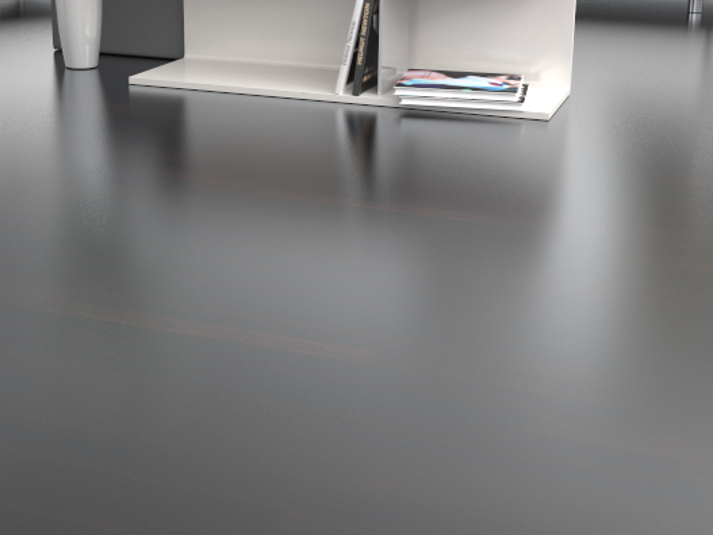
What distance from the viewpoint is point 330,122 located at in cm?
239

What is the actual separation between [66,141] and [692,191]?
44.3 inches

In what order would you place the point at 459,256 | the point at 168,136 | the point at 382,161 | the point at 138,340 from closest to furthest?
the point at 138,340
the point at 459,256
the point at 382,161
the point at 168,136

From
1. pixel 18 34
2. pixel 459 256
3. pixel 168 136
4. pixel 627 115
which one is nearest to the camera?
pixel 459 256

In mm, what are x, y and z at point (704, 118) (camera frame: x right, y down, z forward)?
(739, -315, 2486)

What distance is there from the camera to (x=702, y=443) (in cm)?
114

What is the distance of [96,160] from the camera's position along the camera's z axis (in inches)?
82.2

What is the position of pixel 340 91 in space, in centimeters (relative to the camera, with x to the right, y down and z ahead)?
(-4, -38, 257)

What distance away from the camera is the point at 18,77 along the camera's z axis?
109 inches

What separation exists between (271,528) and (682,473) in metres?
0.38

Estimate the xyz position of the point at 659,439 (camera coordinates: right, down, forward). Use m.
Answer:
(0.29, 0.16, 1.15)

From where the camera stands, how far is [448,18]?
8.93 ft

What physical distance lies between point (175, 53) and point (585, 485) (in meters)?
2.19

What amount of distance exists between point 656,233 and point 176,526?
0.98 metres

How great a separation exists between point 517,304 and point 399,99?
1140 millimetres

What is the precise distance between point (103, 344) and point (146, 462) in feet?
0.90

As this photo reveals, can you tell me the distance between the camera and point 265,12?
2.86 meters

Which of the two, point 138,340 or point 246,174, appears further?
point 246,174

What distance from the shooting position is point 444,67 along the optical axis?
9.07 ft

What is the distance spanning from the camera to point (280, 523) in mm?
1011

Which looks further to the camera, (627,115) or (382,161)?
(627,115)

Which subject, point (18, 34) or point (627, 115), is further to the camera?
point (18, 34)

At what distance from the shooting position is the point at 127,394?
1.23 metres
